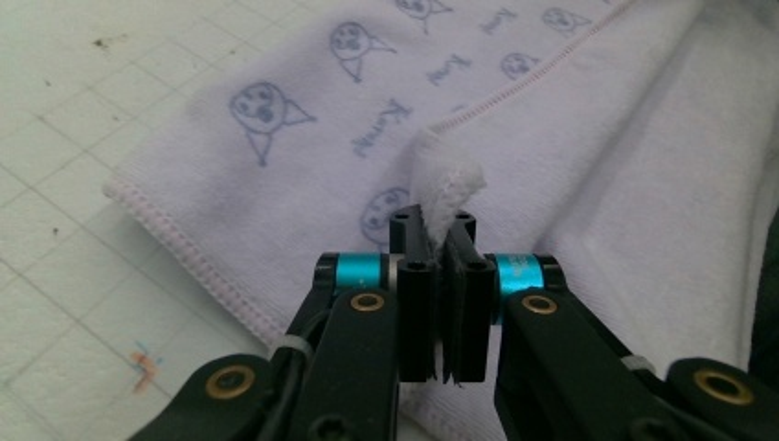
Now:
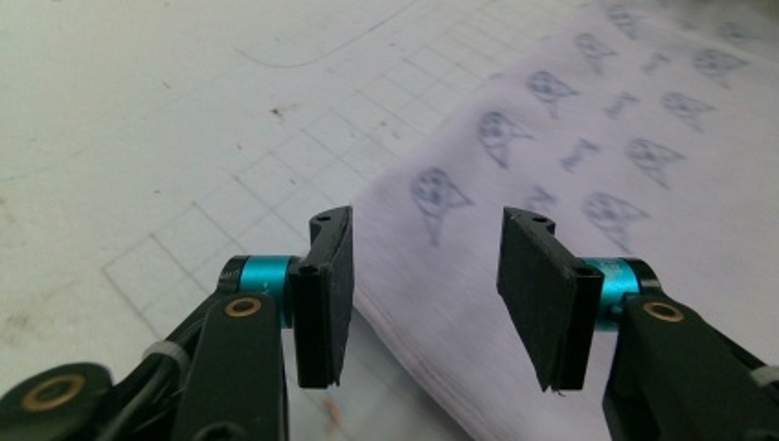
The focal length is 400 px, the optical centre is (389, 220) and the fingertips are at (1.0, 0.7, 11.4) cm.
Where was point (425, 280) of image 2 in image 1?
[245, 201]
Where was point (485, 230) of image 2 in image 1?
[330, 148]
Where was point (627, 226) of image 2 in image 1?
[489, 138]
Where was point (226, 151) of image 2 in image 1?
[30, 88]
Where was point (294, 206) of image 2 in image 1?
[115, 145]
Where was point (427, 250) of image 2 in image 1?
[249, 170]
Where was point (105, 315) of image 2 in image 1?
out of view
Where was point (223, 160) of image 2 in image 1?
[24, 99]
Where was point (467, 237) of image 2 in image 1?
[305, 156]
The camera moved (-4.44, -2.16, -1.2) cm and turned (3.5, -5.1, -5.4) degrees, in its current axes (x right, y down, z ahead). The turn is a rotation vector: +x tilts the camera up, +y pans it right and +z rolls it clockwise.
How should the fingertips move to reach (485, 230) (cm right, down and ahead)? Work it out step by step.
Match in image 1: (330, 148)
Lens distortion: small
Without the rotation = (330, 148) rotated by (-3.5, 5.1, 5.4) degrees = (372, 170)
Disparity in x = 372 - 485 = -113 px
Pixels from centre = 372 - 389 = -17 px
Depth = (focal length * move right - pixels from centre * move ahead) / disparity = (400 * (-4.44) - (-17) * (-1.2)) / (-113) = (-1776 - 20.4) / (-113) = -1796.4 / (-113) = 15.9 cm
Right of the camera = (x - centre x) * depth / focal length = (485 - 389) * 15.9 / 400 = 3.8 cm
Down from the camera = (y - centre y) * depth / focal length = (230 - 220) * 15.9 / 400 = 0.4 cm
From the fingertips = (right, down, depth) - fingertips = (3.8, 0.4, 15.9) - (1.0, 0.7, 11.4) = (2.8, -0.3, 4.5) cm
Would the fingertips close on that exact spot? no
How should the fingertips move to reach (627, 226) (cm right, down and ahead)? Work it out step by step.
Match in image 1: (489, 138)
Lens distortion: small
Without the rotation = (489, 138) rotated by (-3.5, 5.1, 5.4) degrees = (533, 173)
Disparity in x = 533 - 627 = -94 px
Pixels from centre = 533 - 389 = 144 px
Depth = (focal length * move right - pixels from centre * move ahead) / disparity = (400 * (-4.44) - 144 * (-1.2)) / (-94) = (-1776 - (-172.8)) / (-94) = -1603.2 / (-94) = 17.1 cm
Right of the camera = (x - centre x) * depth / focal length = (627 - 389) * 17.1 / 400 = 10.2 cm
Down from the camera = (y - centre y) * depth / focal length = (226 - 220) * 17.1 / 400 = 0.3 cm
From the fingertips = (right, down, depth) - fingertips = (10.2, 0.3, 17.1) - (1.0, 0.7, 11.4) = (9.2, -0.4, 5.7) cm
Would the fingertips close on that exact spot? no
